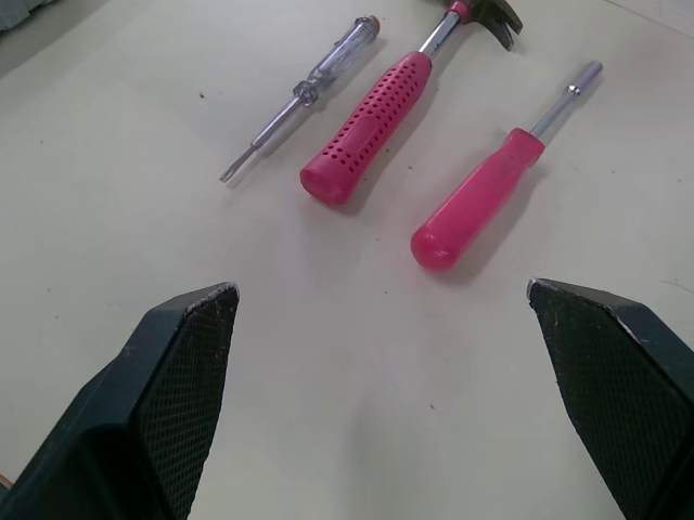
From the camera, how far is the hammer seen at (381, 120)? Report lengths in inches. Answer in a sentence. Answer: The camera sees the hammer seen at (381, 120) at a depth of 7.7 in.
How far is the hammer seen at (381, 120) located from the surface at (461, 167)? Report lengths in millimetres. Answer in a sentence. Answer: The estimated distance from the surface at (461, 167) to the hammer seen at (381, 120) is 43 mm.
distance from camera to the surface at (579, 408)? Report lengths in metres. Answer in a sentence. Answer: The camera sees the surface at (579, 408) at a depth of 0.081 m.
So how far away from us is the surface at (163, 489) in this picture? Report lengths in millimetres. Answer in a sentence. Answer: Seen from the camera, the surface at (163, 489) lies at a depth of 61 mm.
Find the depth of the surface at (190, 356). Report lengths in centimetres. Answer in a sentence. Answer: The distance between the lens and the surface at (190, 356) is 7.1 cm.
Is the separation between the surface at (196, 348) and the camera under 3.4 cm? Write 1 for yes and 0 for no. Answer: 0
